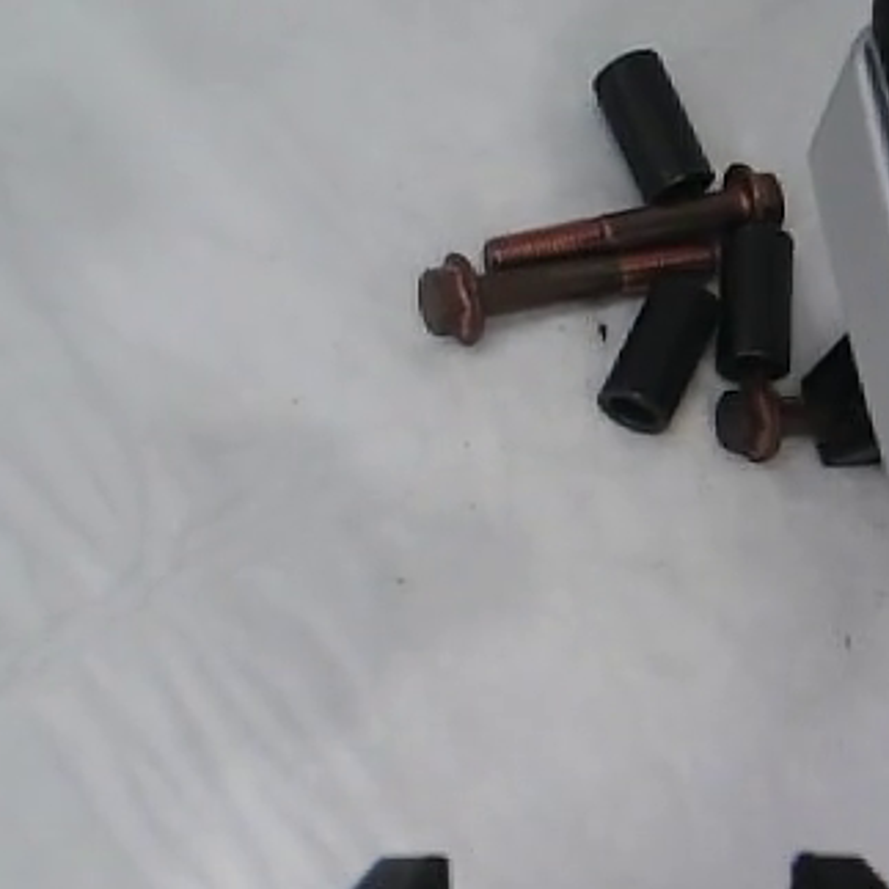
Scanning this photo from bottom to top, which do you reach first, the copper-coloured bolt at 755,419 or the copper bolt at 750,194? the copper-coloured bolt
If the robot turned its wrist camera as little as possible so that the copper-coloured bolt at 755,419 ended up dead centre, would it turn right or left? right
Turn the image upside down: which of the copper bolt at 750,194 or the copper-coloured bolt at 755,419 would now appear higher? the copper-coloured bolt
